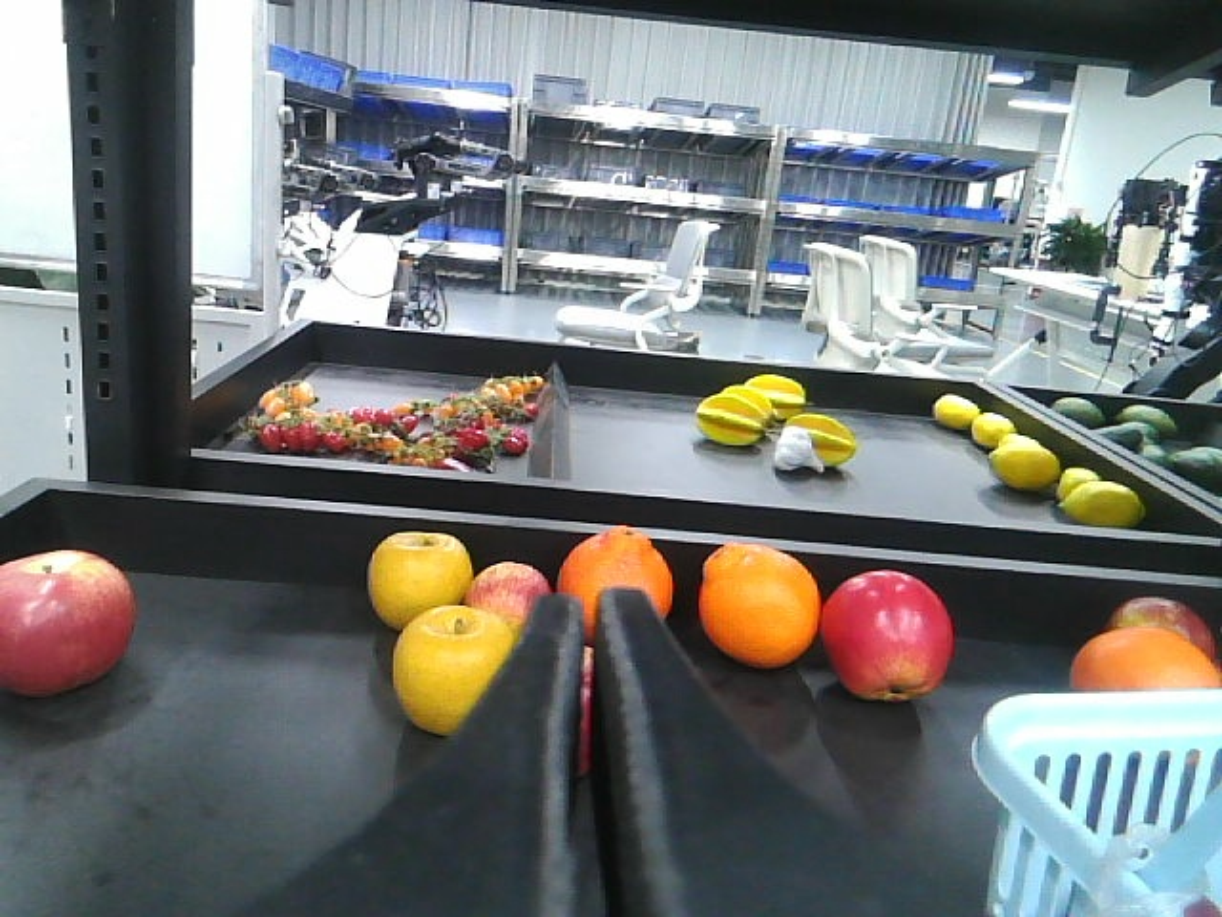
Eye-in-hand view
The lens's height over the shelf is 365 mm.
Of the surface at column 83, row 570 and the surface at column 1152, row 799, the surface at column 83, row 570 is lower.
